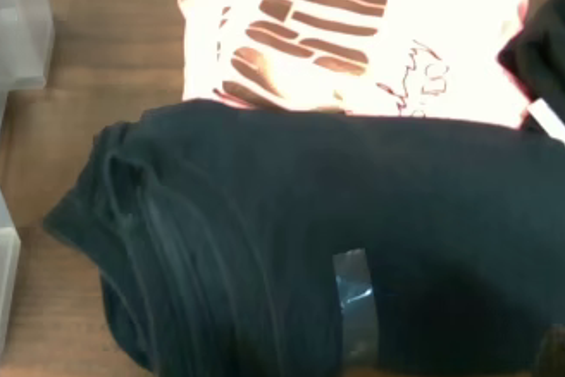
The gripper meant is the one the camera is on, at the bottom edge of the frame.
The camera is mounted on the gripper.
How far must I translate sideways so my jaws align with the folded dark navy garment near column 367, row 252, in cm?
=> Right 3.9 cm.
How far in front of the tool tip does the folded dark navy garment near column 367, row 252 sit along the gripper's pointing direction, ignoring sideways offset, in cm?
=> 9.9 cm.
